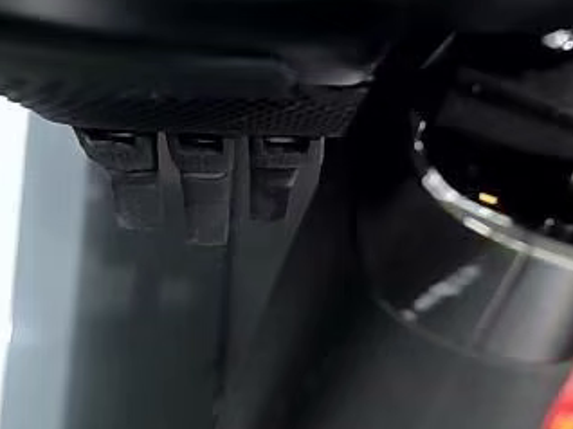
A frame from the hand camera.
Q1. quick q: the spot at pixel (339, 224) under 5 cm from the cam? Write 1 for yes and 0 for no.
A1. 0

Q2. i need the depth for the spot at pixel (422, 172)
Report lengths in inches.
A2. 2.4 in

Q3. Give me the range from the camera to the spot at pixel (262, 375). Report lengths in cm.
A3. 8.5 cm

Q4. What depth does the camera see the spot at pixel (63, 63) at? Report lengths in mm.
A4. 61 mm

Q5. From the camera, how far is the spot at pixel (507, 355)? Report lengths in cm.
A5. 6.4 cm

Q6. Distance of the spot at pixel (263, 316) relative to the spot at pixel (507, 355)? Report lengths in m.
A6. 0.037 m

